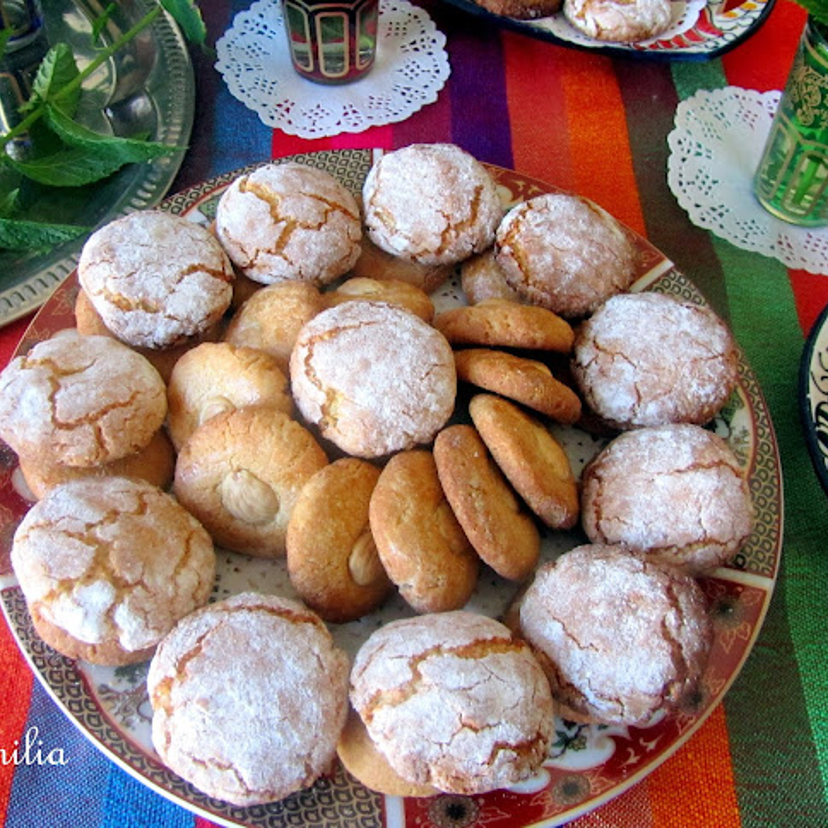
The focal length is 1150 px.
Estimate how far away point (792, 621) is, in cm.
40.8
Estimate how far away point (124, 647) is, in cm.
35.8
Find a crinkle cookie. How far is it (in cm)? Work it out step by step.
Pixel: (248, 698)
Edge pixels: (226, 801), (271, 596)
Span in pixels = √((271 - 226)² + (801 - 596)²) = 210 px
Physical span ≈ 6.2 cm
Distance = focal length · physical span / span in pixels = 1150 · 6.2 / 210 = 34.0 cm
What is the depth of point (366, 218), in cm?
43.7
